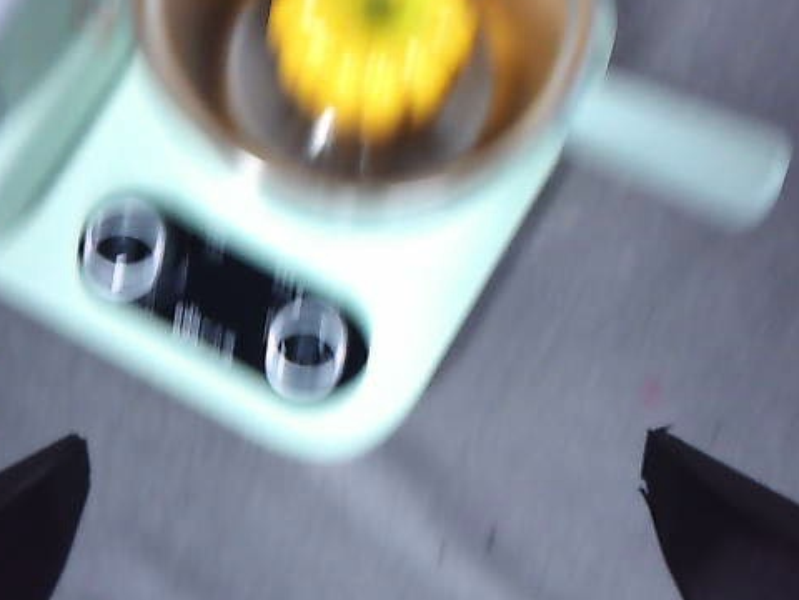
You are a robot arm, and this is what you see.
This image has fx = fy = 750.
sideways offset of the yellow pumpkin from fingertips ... right by 2 mm
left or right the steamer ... right
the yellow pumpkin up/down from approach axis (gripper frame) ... up by 59 mm
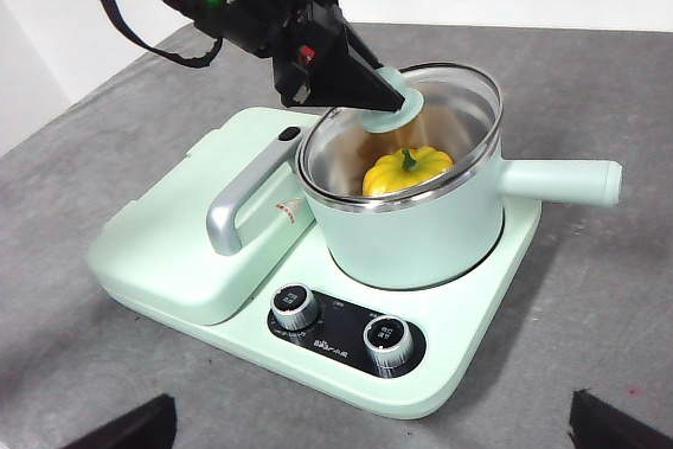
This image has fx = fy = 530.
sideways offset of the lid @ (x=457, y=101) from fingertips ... right by 68 mm
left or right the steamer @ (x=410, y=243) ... right
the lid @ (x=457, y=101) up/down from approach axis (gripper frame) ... up by 53 mm
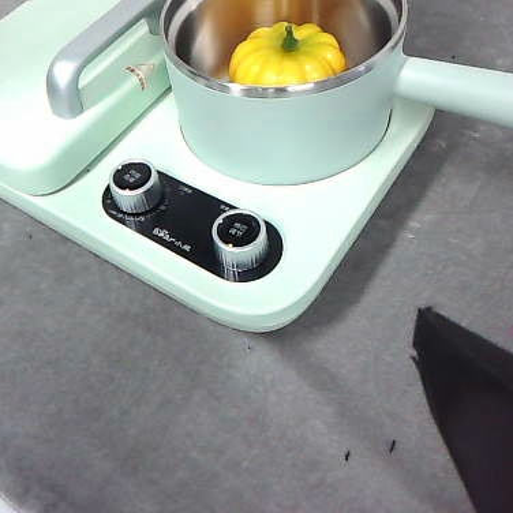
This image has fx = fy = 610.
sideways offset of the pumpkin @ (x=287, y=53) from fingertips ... right by 70 mm
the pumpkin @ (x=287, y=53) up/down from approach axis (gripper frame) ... up by 2 mm
